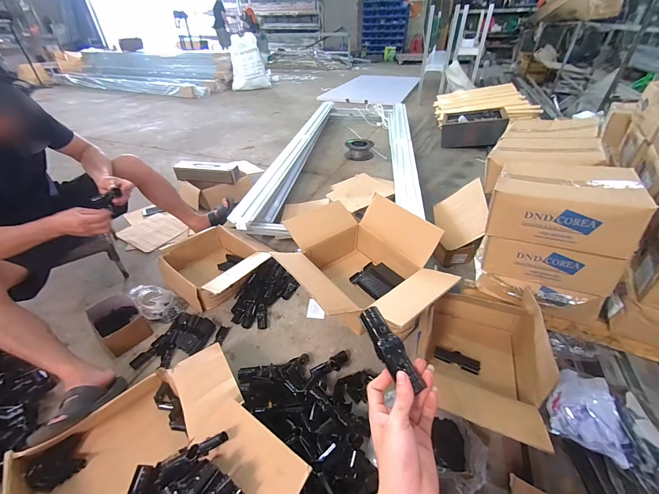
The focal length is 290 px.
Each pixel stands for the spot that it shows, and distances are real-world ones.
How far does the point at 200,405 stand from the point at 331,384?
37.6 centimetres

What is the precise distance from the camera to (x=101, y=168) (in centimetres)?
105.9

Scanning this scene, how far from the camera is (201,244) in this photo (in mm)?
1354

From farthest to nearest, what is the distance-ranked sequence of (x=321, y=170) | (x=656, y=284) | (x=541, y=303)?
1. (x=321, y=170)
2. (x=541, y=303)
3. (x=656, y=284)

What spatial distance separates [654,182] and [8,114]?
1.935 metres

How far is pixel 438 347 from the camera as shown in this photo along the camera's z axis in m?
0.961

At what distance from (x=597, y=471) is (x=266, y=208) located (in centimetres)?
142.9

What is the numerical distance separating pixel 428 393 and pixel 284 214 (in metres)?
1.302

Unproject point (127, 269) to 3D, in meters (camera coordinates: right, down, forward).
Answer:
(-0.900, 0.100, 1.293)

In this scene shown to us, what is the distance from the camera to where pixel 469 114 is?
8.143 ft

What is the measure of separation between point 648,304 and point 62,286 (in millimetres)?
2063

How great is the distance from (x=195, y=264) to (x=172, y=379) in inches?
23.84

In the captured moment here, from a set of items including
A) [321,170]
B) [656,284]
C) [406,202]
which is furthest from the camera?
[321,170]

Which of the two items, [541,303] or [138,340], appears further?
[138,340]

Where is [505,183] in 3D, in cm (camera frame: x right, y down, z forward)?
(48.8, -17.6, 80.2)

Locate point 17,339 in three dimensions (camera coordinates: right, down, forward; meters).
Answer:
(-0.850, 0.253, 0.788)

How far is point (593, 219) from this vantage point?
2.194ft

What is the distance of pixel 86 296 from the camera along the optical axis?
4.057ft

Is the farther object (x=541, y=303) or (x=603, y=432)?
(x=541, y=303)

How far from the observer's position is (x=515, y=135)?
1.180 m

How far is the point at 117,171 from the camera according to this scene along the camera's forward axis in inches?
45.53

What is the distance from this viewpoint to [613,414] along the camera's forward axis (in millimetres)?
685
